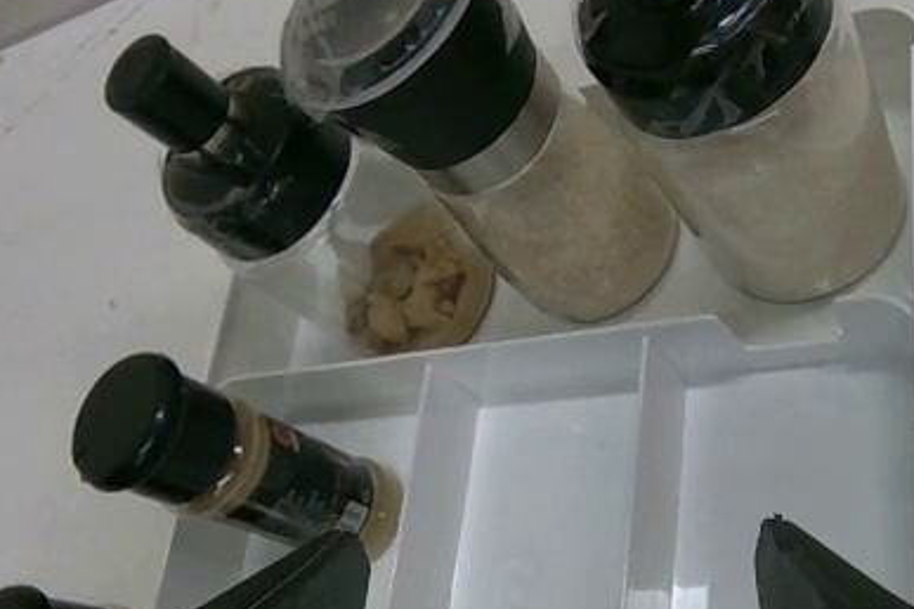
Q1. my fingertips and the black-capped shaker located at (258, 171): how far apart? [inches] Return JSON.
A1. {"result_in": 7.0}

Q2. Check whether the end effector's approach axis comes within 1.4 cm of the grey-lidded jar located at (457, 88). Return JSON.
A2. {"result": false}

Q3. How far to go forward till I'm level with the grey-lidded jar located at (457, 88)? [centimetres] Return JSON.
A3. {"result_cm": 12.9}

